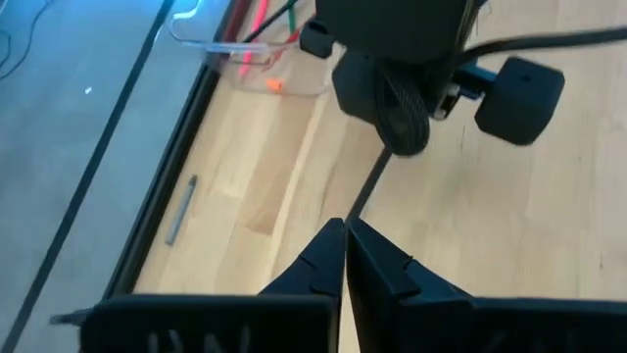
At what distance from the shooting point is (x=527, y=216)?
28.9 centimetres

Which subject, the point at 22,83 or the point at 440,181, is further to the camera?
the point at 22,83

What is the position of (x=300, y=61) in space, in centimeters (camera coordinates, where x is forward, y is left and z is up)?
(40.6, 2.0, 15.2)

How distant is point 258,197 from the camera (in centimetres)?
36.4

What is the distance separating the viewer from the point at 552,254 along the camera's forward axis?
0.905 ft

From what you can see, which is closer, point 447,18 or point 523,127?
point 447,18

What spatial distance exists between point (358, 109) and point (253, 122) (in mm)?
238

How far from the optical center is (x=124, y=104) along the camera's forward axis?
1.679 m

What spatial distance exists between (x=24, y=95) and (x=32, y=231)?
944mm

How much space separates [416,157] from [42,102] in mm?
2373

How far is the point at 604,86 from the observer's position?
305 millimetres

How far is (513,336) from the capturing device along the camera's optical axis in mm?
35

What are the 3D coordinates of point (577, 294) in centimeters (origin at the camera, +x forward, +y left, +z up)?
(26.3, -21.9, -9.6)

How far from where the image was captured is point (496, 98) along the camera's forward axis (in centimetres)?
18.8

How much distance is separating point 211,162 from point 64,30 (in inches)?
94.91

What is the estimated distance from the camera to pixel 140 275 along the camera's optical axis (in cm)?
37.4

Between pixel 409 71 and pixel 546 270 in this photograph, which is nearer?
pixel 409 71

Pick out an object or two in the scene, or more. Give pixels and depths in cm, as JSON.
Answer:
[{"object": "grey stick", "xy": [181, 208], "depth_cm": 38.4}]
